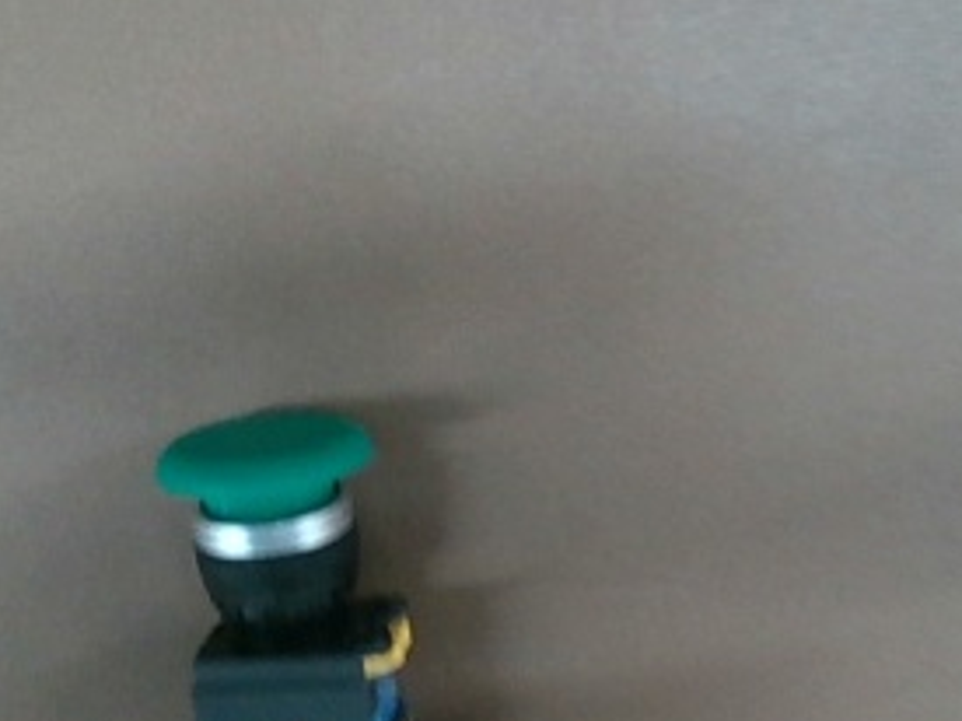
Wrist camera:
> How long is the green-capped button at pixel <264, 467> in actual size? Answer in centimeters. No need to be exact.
Based on the photo, the length of the green-capped button at pixel <264, 467> is estimated at 4 centimetres.
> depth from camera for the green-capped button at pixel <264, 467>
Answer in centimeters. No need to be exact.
Relative to the camera, the green-capped button at pixel <264, 467> sits at a depth of 25 centimetres.
